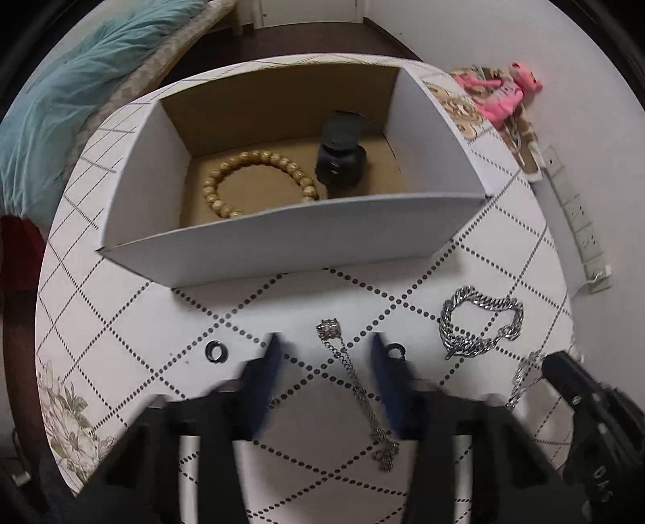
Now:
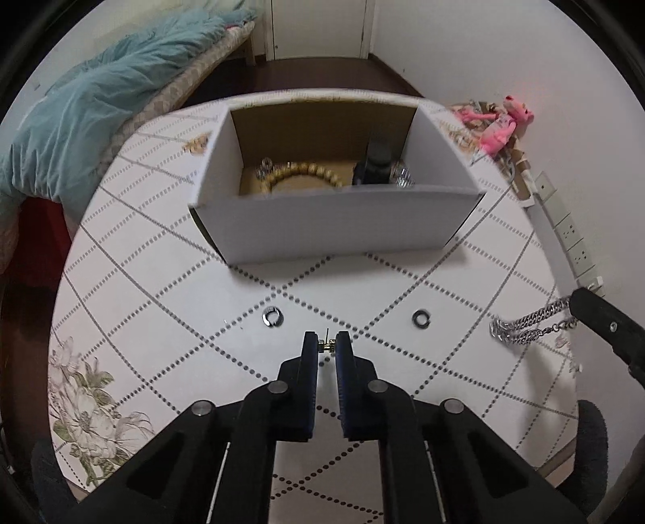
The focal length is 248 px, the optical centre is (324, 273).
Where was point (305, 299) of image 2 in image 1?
[251, 330]
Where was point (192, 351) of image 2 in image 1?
[145, 383]
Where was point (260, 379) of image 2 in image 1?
hidden
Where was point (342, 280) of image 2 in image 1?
[295, 306]
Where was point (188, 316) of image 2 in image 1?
[138, 346]
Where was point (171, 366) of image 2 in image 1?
[130, 396]
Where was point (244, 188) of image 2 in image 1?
[191, 183]
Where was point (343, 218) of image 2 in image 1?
[278, 241]
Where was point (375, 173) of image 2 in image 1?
[334, 164]
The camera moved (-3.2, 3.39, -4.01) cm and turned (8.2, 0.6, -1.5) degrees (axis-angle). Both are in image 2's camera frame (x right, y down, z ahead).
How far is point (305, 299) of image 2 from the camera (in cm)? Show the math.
Same point in image 1: (251, 330)
Lens distortion: small
With the camera's turn undone = (251, 330) rotated by (-8.2, -0.6, 1.5) degrees = (243, 367)
Parallax in y = 367 - 299 = 68 px
Pixels from centre = 367 - 273 = 94 px
Depth = (focal length * move down - pixels from centre * move ahead) / parallax = (248 * 3.39 - 94 * (-4.01)) / 68 = (840.72 - (-376.94)) / 68 = 1217.66 / 68 = 17.9 cm
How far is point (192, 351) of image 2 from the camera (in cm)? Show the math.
Same point in image 1: (145, 383)
Lens distortion: too large to triangulate
Depth: about 15.1 cm
